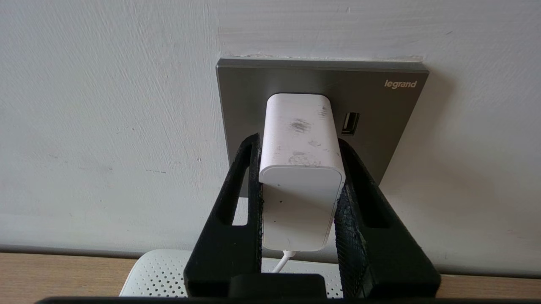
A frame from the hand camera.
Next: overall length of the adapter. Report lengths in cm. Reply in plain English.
Looks like 6.9cm.
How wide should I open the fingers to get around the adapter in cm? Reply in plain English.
About 3.0cm, judging by the image.
